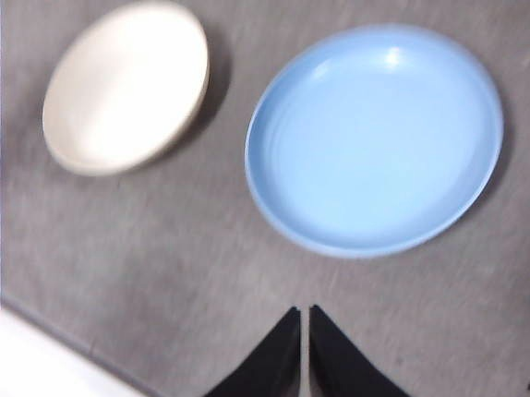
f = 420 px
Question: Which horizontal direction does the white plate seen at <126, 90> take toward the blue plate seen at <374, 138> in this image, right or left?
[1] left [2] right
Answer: [2] right

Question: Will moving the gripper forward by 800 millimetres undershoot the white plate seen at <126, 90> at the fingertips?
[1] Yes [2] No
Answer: [2] No

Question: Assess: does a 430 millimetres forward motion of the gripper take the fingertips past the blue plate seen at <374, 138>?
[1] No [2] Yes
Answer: [2] Yes

